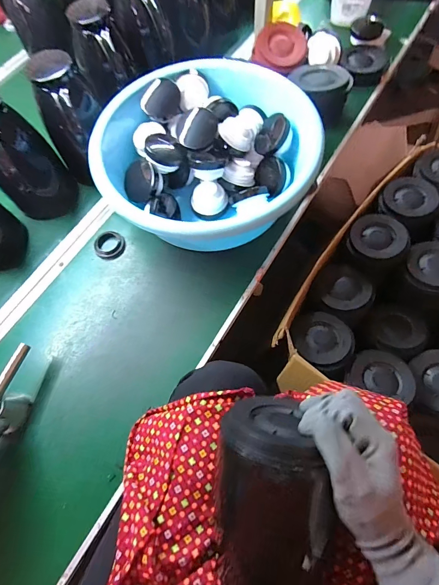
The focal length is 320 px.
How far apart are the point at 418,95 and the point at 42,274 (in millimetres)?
2180

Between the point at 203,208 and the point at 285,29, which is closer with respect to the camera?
the point at 203,208

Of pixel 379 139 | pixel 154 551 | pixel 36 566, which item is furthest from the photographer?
pixel 379 139

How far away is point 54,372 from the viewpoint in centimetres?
53.3

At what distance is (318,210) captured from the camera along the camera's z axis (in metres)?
0.913

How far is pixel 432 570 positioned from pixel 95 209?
2.250ft

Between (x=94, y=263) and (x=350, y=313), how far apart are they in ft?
1.696

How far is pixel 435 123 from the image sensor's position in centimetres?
146.7

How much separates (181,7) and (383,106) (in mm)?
1573

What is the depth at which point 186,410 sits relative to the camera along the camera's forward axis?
40.2cm

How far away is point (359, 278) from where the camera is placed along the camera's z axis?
0.678 meters

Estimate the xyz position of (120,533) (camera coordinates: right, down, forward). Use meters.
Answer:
(-0.110, 0.268, 0.357)

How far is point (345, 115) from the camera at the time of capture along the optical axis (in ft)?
2.437

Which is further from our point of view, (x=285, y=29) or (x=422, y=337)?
(x=285, y=29)

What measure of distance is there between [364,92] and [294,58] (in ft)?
0.602

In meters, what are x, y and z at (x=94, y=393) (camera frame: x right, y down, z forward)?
(-0.208, 0.168, 0.533)

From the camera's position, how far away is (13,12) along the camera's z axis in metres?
0.698

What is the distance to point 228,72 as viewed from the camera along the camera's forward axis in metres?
0.635

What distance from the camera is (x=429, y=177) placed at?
0.732 metres

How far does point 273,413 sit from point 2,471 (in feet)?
1.415

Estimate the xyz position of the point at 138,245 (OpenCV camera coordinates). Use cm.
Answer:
(-15.5, -9.0, 61.9)

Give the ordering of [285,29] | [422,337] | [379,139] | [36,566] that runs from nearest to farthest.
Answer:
[36,566] → [422,337] → [285,29] → [379,139]

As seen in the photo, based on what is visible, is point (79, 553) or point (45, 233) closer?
point (79, 553)
